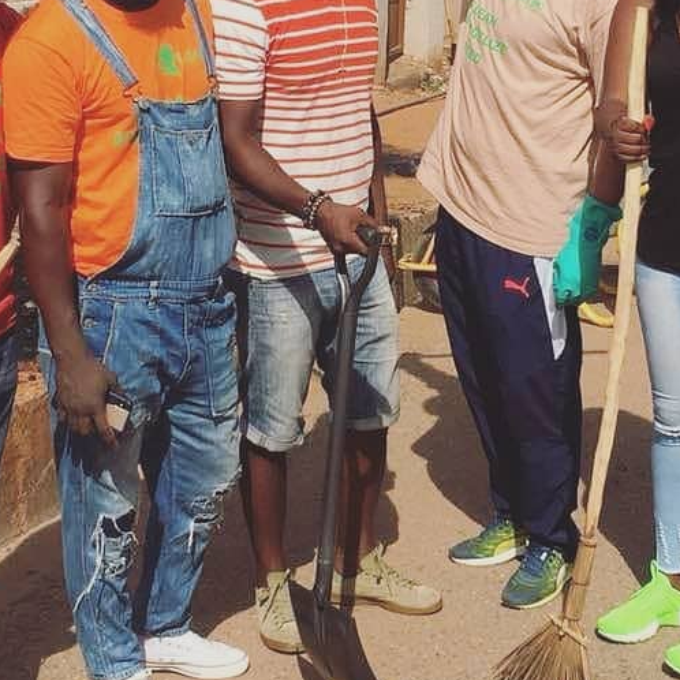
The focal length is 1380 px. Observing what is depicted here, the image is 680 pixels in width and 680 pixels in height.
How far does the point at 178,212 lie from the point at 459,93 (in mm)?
1058

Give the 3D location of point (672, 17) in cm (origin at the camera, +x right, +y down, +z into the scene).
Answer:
(79, -77, 319)

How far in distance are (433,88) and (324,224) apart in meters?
6.64

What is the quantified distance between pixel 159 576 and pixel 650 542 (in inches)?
61.6

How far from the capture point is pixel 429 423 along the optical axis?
5.10 meters

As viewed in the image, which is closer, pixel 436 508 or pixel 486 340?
pixel 486 340

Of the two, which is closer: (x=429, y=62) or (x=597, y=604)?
(x=597, y=604)

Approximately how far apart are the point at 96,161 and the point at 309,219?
56 cm

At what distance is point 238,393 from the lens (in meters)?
3.27

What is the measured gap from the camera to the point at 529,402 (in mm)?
3680

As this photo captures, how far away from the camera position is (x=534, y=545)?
3.88 metres

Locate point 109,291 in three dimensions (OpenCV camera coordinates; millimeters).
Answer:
(-481, -104, 2919)

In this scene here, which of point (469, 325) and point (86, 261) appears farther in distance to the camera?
point (469, 325)

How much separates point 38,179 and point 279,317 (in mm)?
828

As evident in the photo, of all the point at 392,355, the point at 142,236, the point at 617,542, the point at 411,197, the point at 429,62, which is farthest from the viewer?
the point at 429,62

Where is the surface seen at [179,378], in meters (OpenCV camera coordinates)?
(-0.35, 0.08, 3.08)

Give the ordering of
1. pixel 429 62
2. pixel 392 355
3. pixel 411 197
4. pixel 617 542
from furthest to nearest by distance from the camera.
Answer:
pixel 429 62, pixel 411 197, pixel 617 542, pixel 392 355

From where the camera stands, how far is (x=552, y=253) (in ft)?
11.5

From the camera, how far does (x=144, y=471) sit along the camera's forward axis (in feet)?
11.0

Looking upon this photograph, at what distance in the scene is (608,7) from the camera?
3321 mm

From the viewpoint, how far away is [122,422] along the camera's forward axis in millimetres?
2941

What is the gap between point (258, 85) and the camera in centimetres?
316

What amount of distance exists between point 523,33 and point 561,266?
60cm
